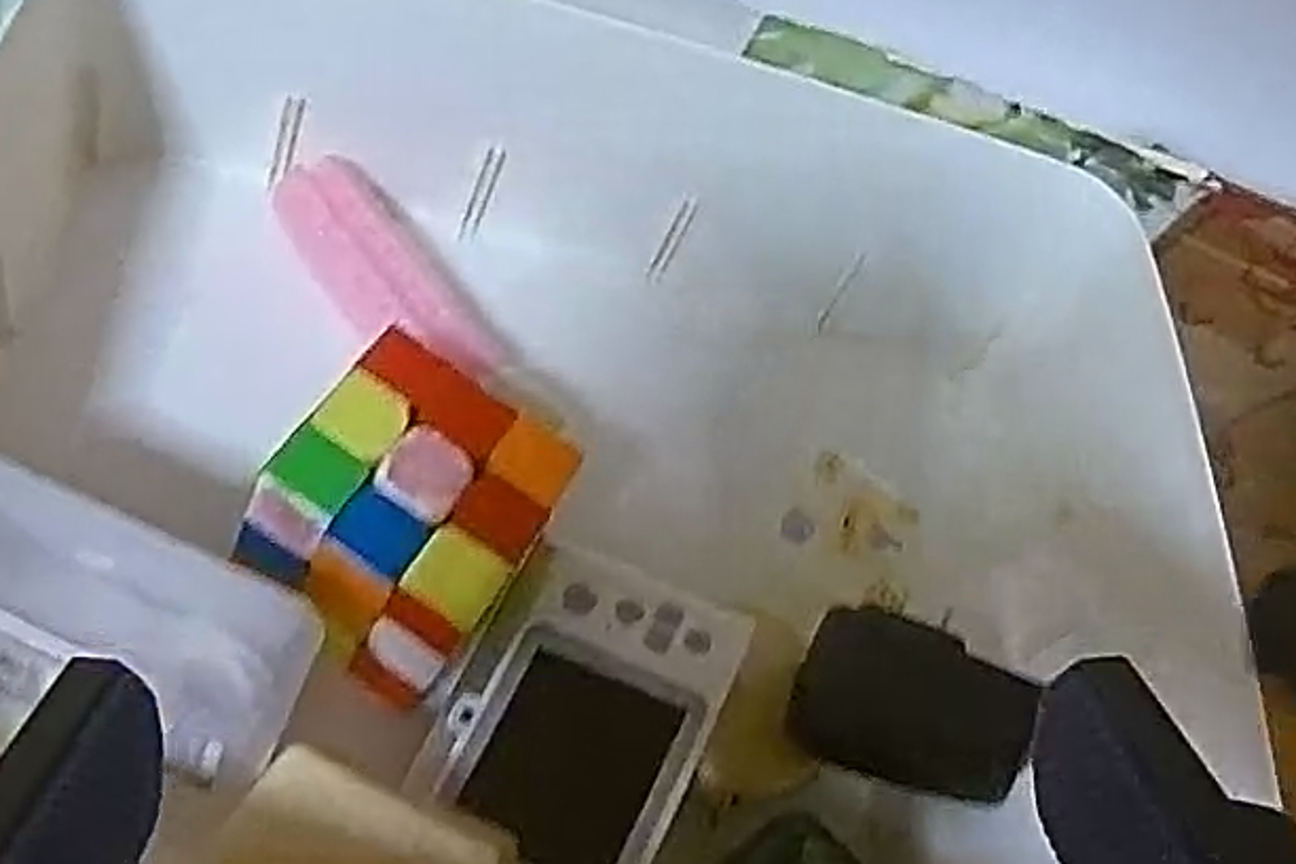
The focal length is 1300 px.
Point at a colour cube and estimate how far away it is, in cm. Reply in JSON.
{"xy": [411, 495], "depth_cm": 26.8}
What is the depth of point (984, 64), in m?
0.347
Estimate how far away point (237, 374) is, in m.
0.336
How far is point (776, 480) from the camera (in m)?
0.337
